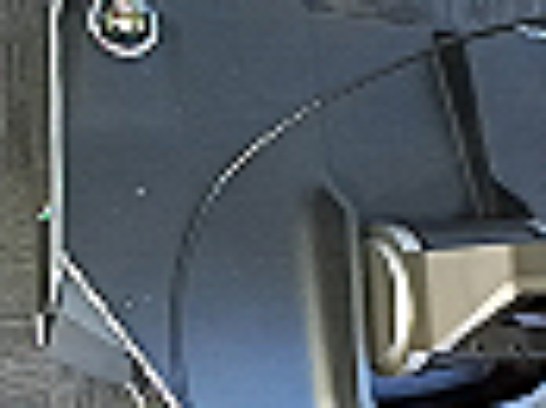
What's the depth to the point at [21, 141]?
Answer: Estimated at 71.4 cm.
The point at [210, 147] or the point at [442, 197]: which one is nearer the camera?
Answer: Pretty sure it's the point at [210, 147].
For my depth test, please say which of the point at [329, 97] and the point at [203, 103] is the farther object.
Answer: That's the point at [329, 97].
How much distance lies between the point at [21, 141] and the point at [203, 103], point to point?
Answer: Roughly 32.8 cm.
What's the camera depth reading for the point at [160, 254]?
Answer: Roughly 44.6 cm from the viewpoint.
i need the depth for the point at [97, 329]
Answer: It's roughly 42.9 cm from the lens.
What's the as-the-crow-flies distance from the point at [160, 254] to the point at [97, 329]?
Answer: It comes to 7.1 cm.
